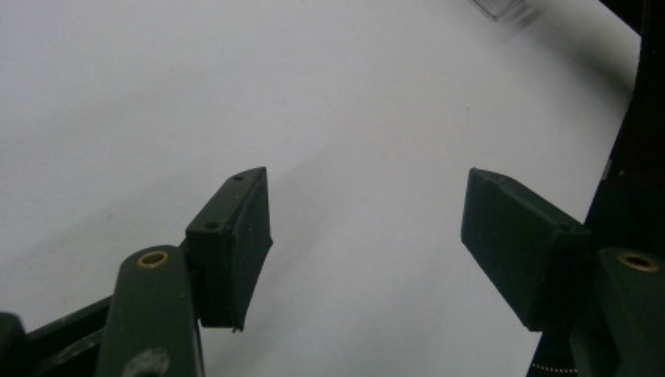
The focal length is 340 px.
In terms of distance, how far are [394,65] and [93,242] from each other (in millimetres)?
206

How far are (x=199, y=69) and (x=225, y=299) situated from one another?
149mm

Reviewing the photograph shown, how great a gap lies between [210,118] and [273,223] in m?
0.06

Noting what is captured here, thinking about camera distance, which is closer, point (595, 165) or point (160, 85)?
point (160, 85)

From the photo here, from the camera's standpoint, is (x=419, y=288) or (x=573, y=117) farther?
(x=573, y=117)

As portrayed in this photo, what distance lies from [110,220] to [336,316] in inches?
4.03

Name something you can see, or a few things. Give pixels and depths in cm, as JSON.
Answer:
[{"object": "white board", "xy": [353, 95], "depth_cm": 21.5}]

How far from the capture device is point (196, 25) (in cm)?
19.6

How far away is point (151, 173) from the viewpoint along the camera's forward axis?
150 millimetres

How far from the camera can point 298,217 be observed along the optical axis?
165 millimetres

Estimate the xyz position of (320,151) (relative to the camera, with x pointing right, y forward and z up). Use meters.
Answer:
(-0.007, 0.187, 0.020)

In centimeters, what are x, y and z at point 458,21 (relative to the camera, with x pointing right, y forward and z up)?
(11.1, 29.9, 14.8)

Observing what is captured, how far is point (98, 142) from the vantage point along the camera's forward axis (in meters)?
0.15

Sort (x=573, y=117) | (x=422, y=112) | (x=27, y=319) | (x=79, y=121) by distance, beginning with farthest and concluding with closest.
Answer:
(x=573, y=117)
(x=422, y=112)
(x=79, y=121)
(x=27, y=319)

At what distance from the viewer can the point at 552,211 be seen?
76 millimetres

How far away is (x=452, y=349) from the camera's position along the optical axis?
0.16 meters

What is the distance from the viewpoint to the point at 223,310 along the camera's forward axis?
7.3 cm

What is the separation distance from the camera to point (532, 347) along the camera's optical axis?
180 mm
